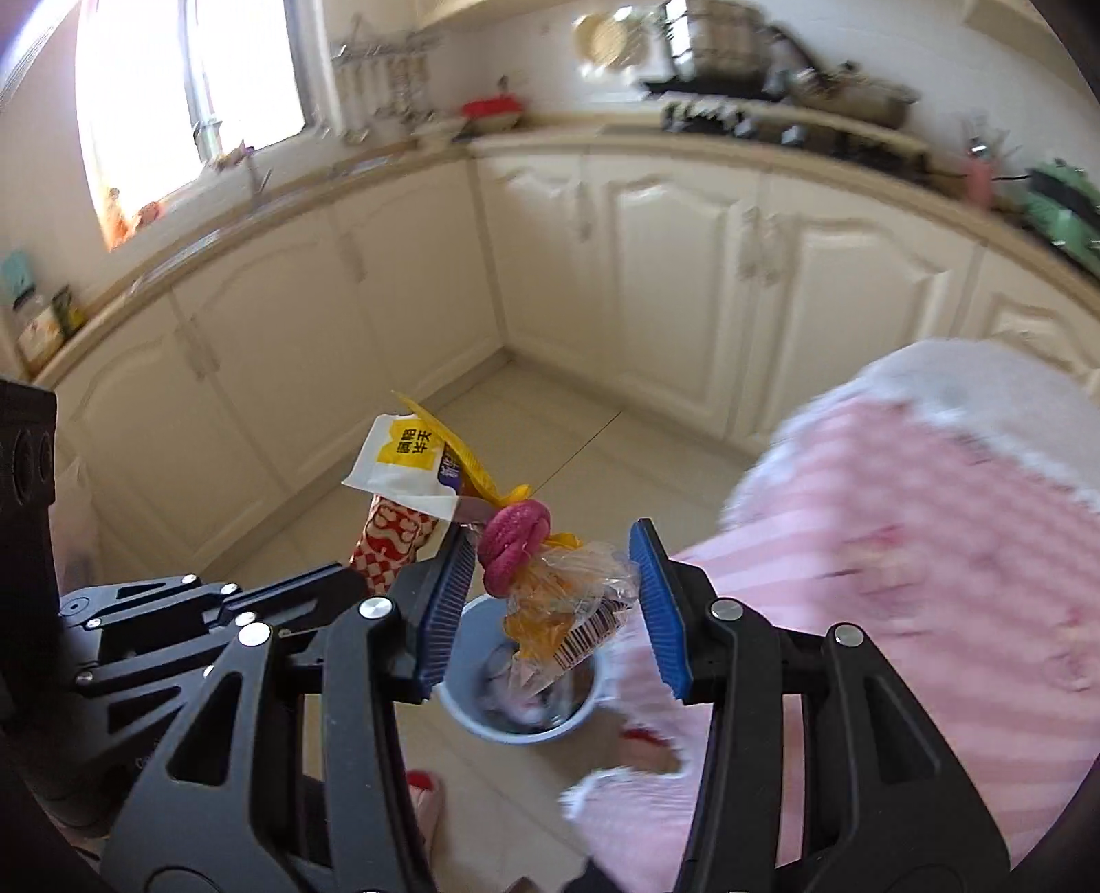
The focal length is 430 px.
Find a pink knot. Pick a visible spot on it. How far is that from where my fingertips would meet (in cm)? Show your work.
Where the fingertips would meet: pixel (556, 541), depth ~ 12.9 cm
Pink knot: pixel (513, 543), depth ~ 10.2 cm
Ahead = object depth - fingertip depth = 10.2 - 12.9 = -2.7 cm
Right of the fingertips ~ -1.1 cm
Down from the fingertips ~ -0.7 cm
Distance = sqrt(ahead**2 + right**2 + down**2) = sqrt((-2.7)**2 + (-1.1)**2 + (-0.7)**2) = 3.0 cm
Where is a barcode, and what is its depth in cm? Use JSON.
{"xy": [589, 635], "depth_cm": 9.9}
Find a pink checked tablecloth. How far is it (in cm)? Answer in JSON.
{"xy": [894, 550], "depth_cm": 13.0}
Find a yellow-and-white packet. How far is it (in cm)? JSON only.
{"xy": [410, 454], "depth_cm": 11.5}
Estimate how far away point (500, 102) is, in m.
1.308
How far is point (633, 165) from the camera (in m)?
0.739
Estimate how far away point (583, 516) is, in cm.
100.9
